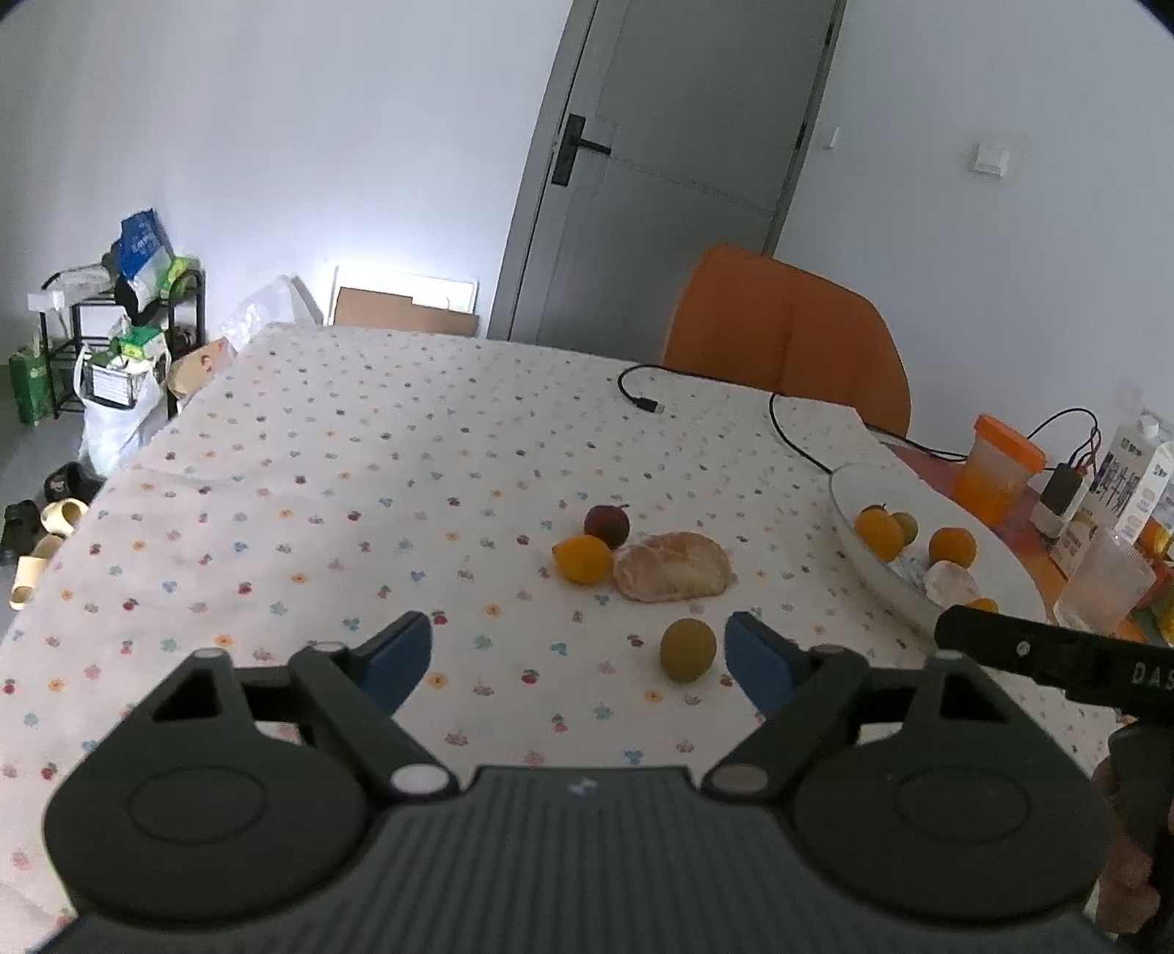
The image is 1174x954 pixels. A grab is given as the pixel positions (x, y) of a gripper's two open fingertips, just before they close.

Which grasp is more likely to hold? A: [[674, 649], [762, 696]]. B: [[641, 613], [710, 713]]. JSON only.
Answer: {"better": "B", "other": "finger_hits_object"}

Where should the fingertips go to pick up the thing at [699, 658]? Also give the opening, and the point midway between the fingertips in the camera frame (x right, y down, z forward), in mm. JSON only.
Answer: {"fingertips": [[638, 634], [728, 683]], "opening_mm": 47, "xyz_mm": [45, 76, 234]}

